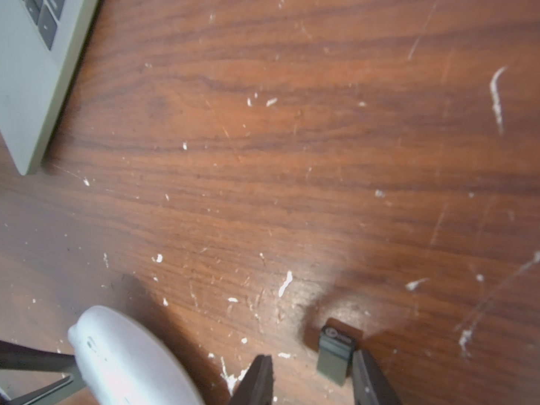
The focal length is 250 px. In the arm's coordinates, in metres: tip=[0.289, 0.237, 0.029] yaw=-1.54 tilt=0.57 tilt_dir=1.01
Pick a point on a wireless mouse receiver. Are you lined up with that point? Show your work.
Wireless mouse receiver: at (336, 353)
Where the gripper would land: (315, 352)
Gap right in the image ≈ 0.010 m
Gap up in the image ≈ 0.005 m
Image right, in the arm's axes = (cos(yaw), sin(yaw)) = (cos(-1.54), sin(-1.54)) = (0.031, -1.000)
Image up, in the arm's axes = (-sin(yaw), cos(yaw)) = (1.000, 0.031)
Move = gap right × image right + gap up × image up = 0.010 × (0.031, -1.000) + 0.005 × (1.000, 0.031) = (0.005, -0.010) m
Target = tip + move = (0.289, 0.237) + (0.005, -0.010) = (0.294, 0.227) m
Distance to move = √(0.005² + (-0.010)²) = 0.011 m
Lined up (within 0.02 m)? 0.011 < 0.02, so yes
